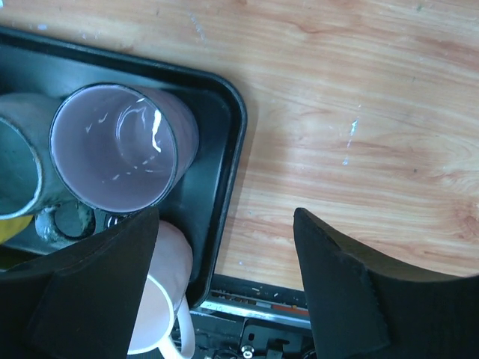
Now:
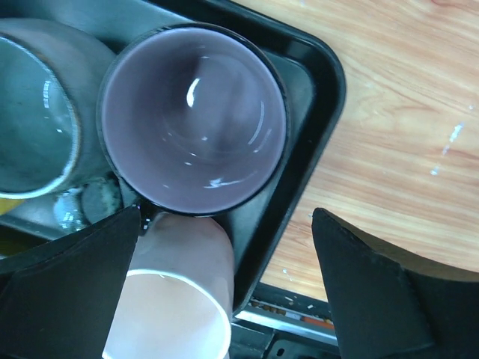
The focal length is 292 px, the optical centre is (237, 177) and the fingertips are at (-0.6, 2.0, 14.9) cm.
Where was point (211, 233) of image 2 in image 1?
[164, 234]
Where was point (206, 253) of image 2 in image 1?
[161, 252]
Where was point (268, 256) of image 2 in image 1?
[215, 250]
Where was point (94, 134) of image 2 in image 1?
[52, 167]
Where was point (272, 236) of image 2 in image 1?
[216, 233]
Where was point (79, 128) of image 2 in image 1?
[40, 164]
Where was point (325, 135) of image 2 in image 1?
[237, 145]
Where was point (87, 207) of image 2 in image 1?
[60, 222]
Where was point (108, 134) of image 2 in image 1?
[60, 165]
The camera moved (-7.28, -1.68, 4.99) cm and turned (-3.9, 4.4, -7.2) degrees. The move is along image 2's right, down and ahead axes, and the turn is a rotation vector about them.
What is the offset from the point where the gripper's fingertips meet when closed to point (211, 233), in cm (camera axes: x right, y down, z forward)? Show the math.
Match in image 1: (164, 234)
Lens distortion: small
Without the rotation = (164, 234) rotated by (3.9, -4.4, 7.2) degrees = (135, 204)
Parallax in x = 135 − 211 = -76 px
Pixels from centre = 135 − 237 = -102 px
Depth = (focal length × move right − pixels from centre × move ahead) ÷ parallax = (292 × (-7.28) − (-102) × 4.99) ÷ (-76) = (-2125.76 − (-508.98)) ÷ (-76) = -1616.78 ÷ (-76) = 21.3 cm
Right of the camera = (x − centre x) × depth ÷ focal length = (211 − 237) × 21.3 ÷ 292 = -1.9 cm
Down from the camera = (y − centre y) × depth ÷ focal length = (233 − 177) × 21.3 ÷ 292 = 4.1 cm
Offset = (right, down, depth) − fingertips = (-1.9, 4.1, 21.3) − (-0.6, 2.0, 14.9) = (-1.3, 2.1, 6.4) cm
Between the fingers? no
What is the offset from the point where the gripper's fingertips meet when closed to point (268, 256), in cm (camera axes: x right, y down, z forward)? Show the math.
Match in image 1: (215, 250)
Lens distortion: small
Without the rotation = (215, 250) rotated by (3.9, -4.4, 7.2) degrees = (185, 225)
Parallax in x = 185 − 268 = -83 px
Pixels from centre = 185 − 237 = -52 px
Depth = (focal length × move right − pixels from centre × move ahead) ÷ parallax = (292 × (-7.28) − (-52) × 4.99) ÷ (-83) = (-2125.76 − (-259.48)) ÷ (-83) = -1866.28 ÷ (-83) = 22.5 cm
Right of the camera = (x − centre x) × depth ÷ focal length = (268 − 237) × 22.5 ÷ 292 = 2.4 cm
Down from the camera = (y − centre y) × depth ÷ focal length = (256 − 177) × 22.5 ÷ 292 = 6.1 cm
Offset = (right, down, depth) − fingertips = (2.4, 6.1, 22.5) − (-0.6, 2.0, 14.9) = (3.0, 4.1, 7.6) cm
Between the fingers? no
